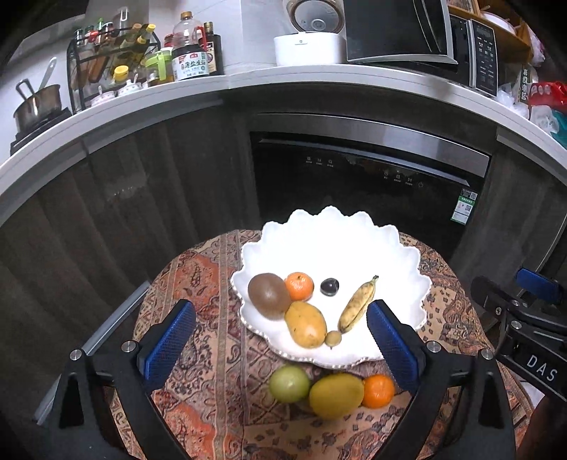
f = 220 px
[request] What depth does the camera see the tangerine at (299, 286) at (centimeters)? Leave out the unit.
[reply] 30.6
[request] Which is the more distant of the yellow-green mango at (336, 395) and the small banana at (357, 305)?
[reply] small banana
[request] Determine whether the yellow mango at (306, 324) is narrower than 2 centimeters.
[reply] Nope
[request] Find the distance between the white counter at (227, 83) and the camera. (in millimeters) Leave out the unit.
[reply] 429
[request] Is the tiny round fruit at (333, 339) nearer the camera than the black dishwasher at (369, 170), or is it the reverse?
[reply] tiny round fruit
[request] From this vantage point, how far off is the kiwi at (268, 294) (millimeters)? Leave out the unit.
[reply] 273
